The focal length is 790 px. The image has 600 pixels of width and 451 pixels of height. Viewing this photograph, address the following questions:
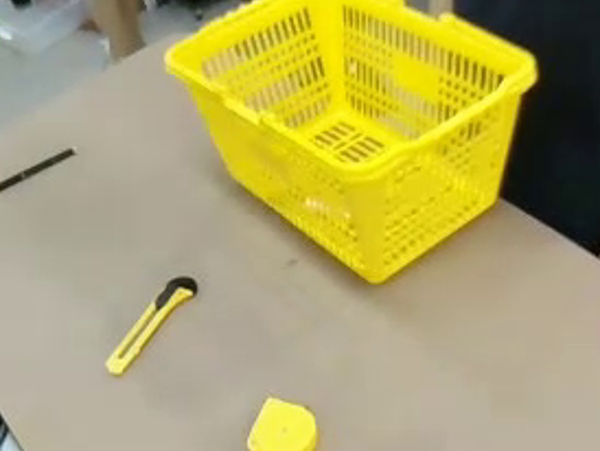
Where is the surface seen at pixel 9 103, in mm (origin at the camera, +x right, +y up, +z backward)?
(-1174, 525, -3111)

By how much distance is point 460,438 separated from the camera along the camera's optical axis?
691mm

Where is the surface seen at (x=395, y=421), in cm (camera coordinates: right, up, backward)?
(9.0, -17.7, -71.6)

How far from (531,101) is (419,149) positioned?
1.129 ft

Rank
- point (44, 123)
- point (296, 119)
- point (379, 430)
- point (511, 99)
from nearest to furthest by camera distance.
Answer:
point (379, 430) → point (511, 99) → point (296, 119) → point (44, 123)

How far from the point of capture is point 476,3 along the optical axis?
991mm

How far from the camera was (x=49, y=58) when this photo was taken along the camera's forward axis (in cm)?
334.8

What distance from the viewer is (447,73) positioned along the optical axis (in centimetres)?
88.3

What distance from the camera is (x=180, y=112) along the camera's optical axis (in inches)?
45.65

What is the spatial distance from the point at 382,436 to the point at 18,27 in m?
3.312

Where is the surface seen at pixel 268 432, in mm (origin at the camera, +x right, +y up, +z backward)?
(-26, -185, -697)

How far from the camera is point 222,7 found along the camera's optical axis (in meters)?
3.338

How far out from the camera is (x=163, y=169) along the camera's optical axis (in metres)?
1.061

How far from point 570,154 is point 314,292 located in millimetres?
396

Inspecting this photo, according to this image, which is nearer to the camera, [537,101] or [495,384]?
[495,384]

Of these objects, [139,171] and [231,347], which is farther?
[139,171]

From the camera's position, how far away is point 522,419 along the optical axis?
697mm

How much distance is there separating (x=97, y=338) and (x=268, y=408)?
0.237m

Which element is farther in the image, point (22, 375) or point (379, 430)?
point (22, 375)

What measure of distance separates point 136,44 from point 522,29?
214.0cm

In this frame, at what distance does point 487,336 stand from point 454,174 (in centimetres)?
16.3

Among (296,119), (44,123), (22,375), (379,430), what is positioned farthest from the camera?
(44,123)

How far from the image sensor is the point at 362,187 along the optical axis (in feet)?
2.336
